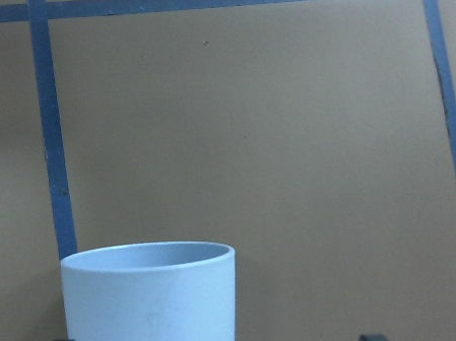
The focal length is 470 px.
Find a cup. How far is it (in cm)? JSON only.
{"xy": [149, 305], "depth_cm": 17.7}
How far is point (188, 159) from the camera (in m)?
0.265
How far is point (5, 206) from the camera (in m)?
0.248
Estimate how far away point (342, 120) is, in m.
0.280
